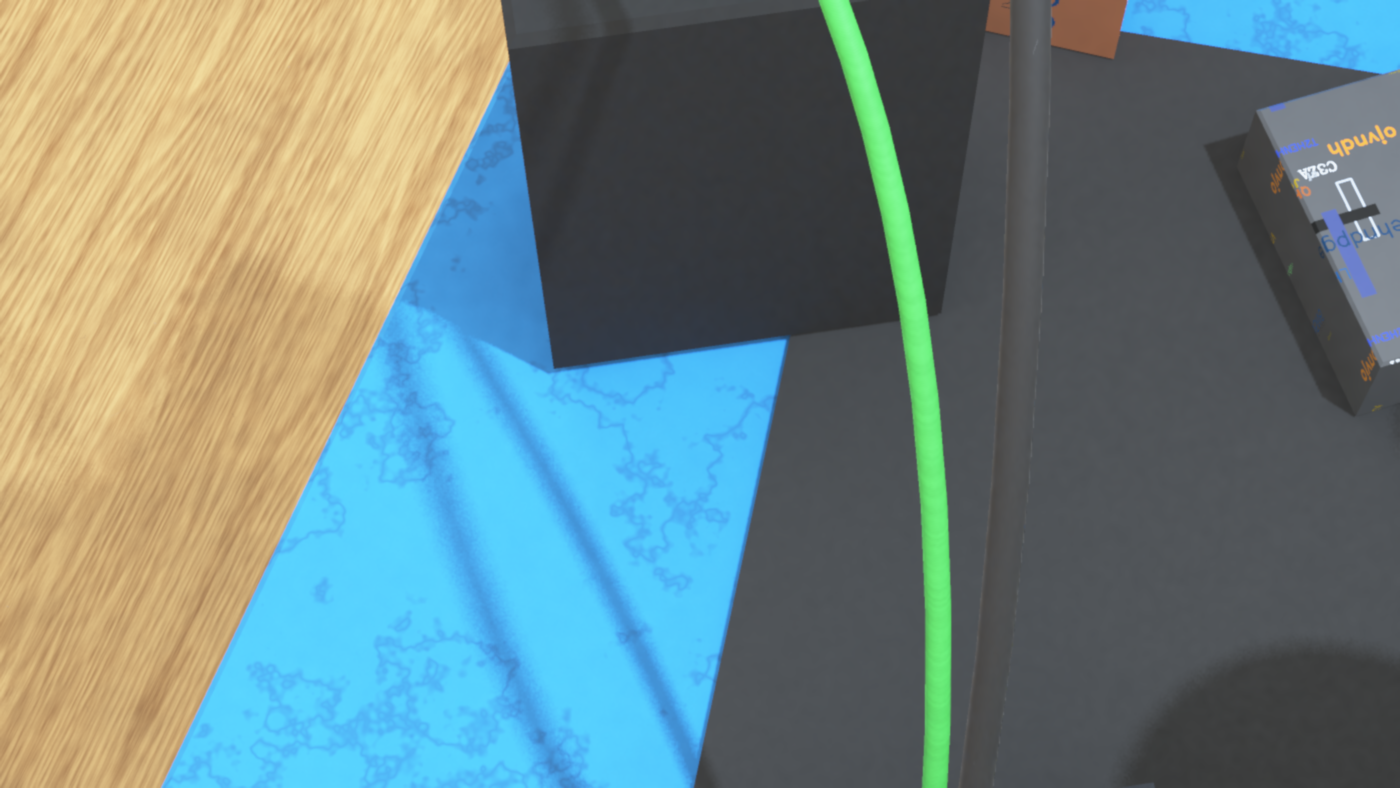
Between the surface at 114,78 and the surface at 773,233, the one lying at greater depth is the surface at 114,78.
Of the surface at 896,179 and the surface at 685,332, the camera is farther from the surface at 685,332.
In camera coordinates, the surface at 1315,22 has a depth of 27 inches.
In this image, the depth of the surface at 888,103 is roughly 22 inches.
The Euclidean distance from the surface at 1315,22 to the surface at 685,332 measures 8 inches.
